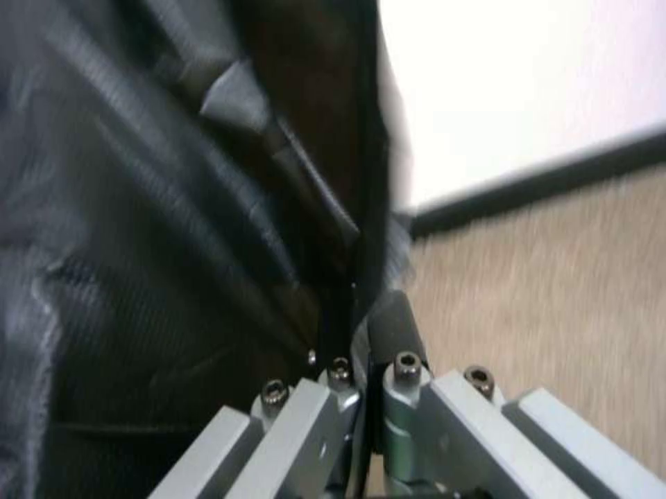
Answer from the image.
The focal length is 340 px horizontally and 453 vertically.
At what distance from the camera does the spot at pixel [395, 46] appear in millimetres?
401 millimeters
